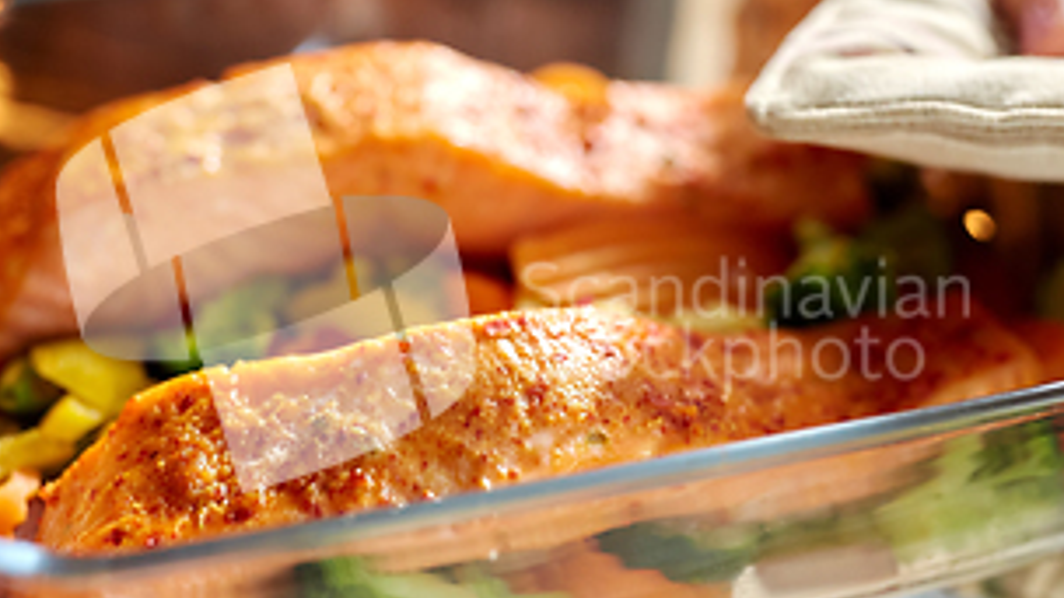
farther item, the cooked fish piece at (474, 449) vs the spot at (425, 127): spot at (425, 127)
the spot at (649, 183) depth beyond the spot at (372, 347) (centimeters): 7.5
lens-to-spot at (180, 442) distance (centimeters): 31.8
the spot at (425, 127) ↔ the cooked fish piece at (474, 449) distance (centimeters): 9.2
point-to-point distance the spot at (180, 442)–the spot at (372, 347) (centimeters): 3.9
